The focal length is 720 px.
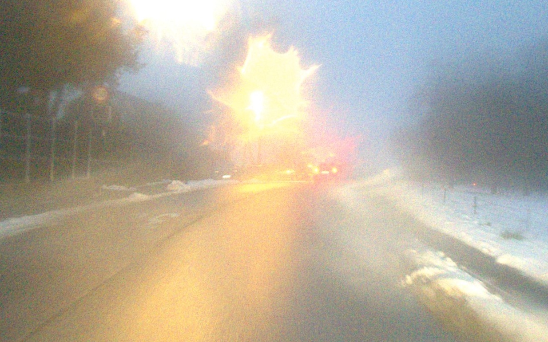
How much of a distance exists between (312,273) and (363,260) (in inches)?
57.6

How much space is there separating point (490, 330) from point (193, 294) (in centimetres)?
316

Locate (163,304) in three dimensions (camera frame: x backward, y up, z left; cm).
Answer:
(-718, -127, 110)

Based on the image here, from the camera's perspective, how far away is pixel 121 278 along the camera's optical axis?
339 inches

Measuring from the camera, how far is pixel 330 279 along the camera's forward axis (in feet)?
28.6

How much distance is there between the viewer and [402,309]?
7107mm

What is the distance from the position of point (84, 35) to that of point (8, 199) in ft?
27.8

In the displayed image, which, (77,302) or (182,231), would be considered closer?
(77,302)

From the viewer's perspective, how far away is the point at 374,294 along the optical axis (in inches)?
312

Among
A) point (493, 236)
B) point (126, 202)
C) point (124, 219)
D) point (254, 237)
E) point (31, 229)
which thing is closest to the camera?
point (493, 236)

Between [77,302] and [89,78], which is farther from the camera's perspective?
[89,78]

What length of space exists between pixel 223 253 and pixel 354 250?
6.62ft

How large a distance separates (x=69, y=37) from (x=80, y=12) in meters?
0.93

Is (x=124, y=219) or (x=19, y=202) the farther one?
(x=19, y=202)

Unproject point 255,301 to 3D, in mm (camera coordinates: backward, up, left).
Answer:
(-7342, -1271, 188)

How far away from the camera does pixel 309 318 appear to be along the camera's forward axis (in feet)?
22.3

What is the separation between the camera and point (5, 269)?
926 centimetres

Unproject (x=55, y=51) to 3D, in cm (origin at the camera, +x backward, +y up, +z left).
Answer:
(-2301, 369, 706)

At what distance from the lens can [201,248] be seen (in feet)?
37.3

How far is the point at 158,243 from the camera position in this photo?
1206 cm

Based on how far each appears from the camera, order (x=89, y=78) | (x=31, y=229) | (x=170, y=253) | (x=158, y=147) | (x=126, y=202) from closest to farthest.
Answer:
(x=170, y=253) < (x=31, y=229) < (x=126, y=202) < (x=89, y=78) < (x=158, y=147)

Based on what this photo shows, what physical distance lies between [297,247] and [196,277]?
316 cm

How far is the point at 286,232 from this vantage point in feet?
44.8
